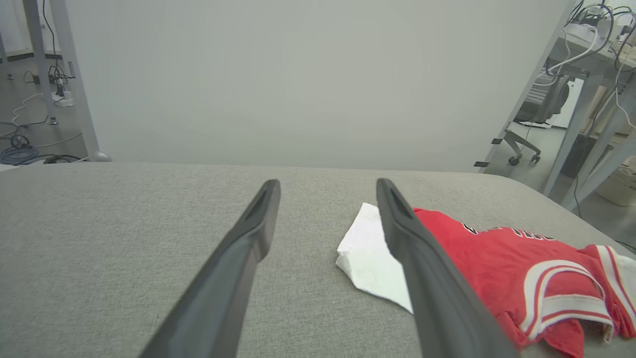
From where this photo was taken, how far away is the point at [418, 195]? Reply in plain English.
It's roughly 42.4 cm from the lens.
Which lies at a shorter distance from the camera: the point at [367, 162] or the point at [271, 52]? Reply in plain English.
The point at [271, 52], by the look of it.
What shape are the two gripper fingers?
They are long and narrow, with rounded tips.
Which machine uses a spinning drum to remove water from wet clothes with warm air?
A tumble dryer
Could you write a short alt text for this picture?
A gripper's two fingers reach over a grey tabletop with red and white fabric lying on the right.
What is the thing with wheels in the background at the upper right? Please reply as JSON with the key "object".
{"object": "office chair"}
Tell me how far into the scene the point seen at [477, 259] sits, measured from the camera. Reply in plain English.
25.3 cm, roughly.
